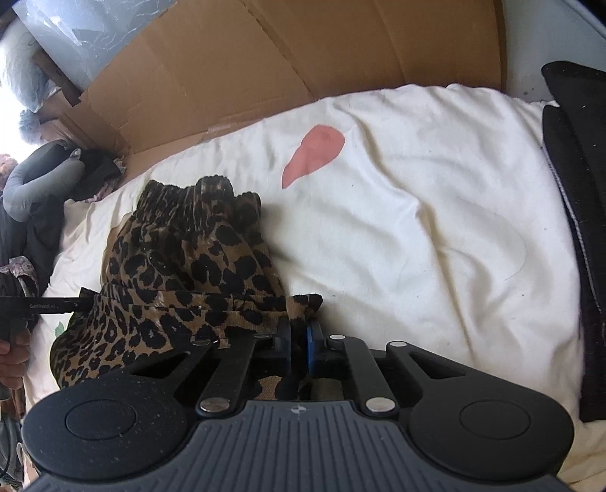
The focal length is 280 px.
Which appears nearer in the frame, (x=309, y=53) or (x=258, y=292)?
(x=258, y=292)

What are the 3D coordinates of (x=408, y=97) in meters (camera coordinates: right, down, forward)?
(0.103, -0.148, 0.217)

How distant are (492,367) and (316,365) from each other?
0.100 metres

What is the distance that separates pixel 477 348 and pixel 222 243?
17.1cm

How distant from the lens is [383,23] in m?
0.183

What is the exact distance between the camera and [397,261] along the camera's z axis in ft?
0.535

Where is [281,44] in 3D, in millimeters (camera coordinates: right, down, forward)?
(-19, -234, 244)

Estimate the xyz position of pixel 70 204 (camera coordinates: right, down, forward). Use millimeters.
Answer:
(-500, -109, 447)

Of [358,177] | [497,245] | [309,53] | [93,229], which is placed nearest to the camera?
[497,245]

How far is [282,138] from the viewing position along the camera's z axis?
285 mm

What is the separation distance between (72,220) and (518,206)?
27.33 inches

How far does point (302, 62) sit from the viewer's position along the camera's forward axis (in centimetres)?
26.3

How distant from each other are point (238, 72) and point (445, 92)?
25.9 centimetres

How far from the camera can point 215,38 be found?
0.843 ft

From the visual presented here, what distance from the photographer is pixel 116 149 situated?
1.946 feet

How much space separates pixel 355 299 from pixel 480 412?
12.0 cm

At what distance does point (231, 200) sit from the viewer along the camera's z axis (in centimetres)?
21.5

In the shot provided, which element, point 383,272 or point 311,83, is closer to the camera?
point 383,272

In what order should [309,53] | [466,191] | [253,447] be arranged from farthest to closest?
1. [309,53]
2. [466,191]
3. [253,447]

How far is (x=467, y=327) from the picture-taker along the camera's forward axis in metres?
0.127

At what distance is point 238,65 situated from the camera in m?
0.293

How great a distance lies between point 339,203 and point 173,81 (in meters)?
0.363
